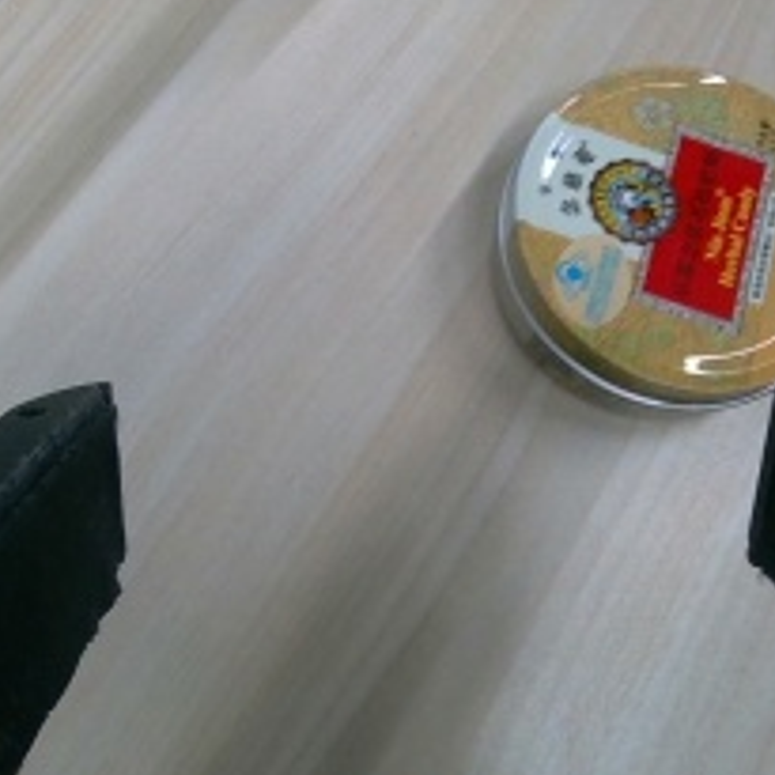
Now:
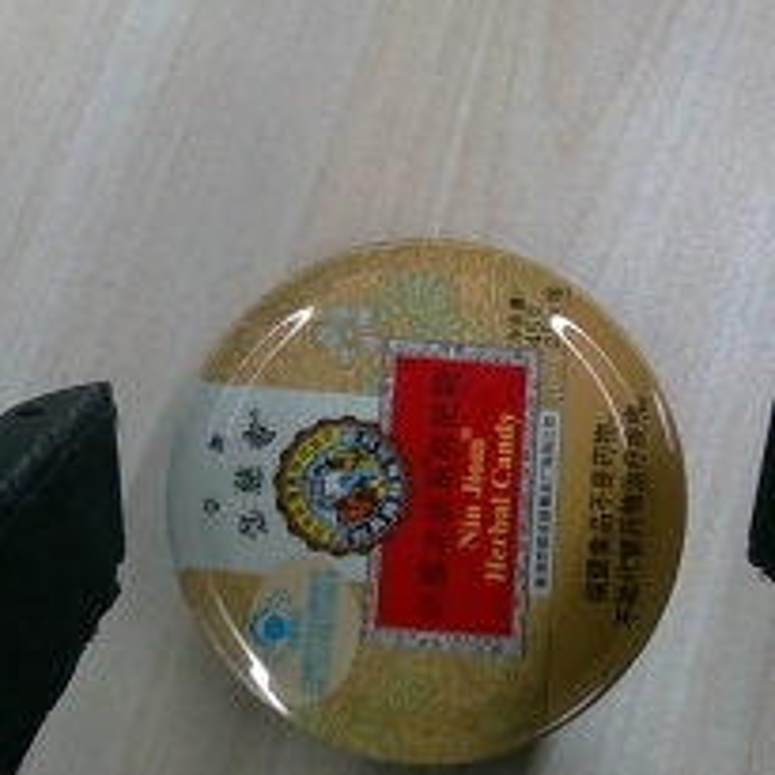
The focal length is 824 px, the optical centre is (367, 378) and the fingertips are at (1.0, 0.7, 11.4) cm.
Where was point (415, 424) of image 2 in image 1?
[687, 178]
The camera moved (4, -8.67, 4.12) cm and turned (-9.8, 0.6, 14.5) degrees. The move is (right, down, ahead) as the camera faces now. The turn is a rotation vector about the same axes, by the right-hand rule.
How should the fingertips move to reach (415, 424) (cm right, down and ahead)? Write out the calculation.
In image 1: (687, 178)
Lens distortion: small
Without the rotation = (687, 178) rotated by (9.8, -0.6, -14.5) degrees = (616, -57)
Disparity in y = -57 - 424 = -481 px
Pixels from centre = -57 - 378 = -435 px
Depth = (focal length × move down - pixels from centre × move ahead) / disparity = (824 × (-8.67) - (-435) × 4.12) / (-481) = (-7144.08 - (-1792.2)) / (-481) = -5351.88 / (-481) = 11.1 cm
Right of the camera = (x - centre x) × depth / focal length = (415 - 367) × 11.1 / 824 = 0.6 cm
Down from the camera = (y - centre y) × depth / focal length = (424 - 378) × 11.1 / 824 = 0.6 cm
From the fingertips = (right, down, depth) - fingertips = (0.6, 0.6, 11.1) - (1.0, 0.7, 11.4) = (-0.4, -0.1, -0.3) cm
Is that point where the fingertips would close? yes
